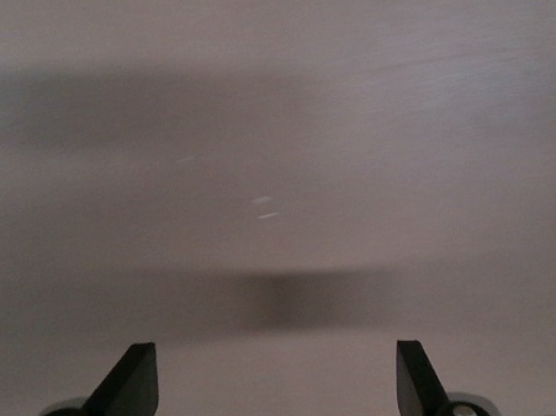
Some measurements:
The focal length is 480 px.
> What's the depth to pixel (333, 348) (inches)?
about 8.6 in
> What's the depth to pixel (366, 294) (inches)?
about 8.4 in
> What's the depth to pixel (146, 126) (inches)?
about 7.7 in
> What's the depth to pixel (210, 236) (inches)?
about 8.1 in
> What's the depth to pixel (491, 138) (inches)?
about 7.8 in
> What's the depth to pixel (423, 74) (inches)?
about 7.5 in
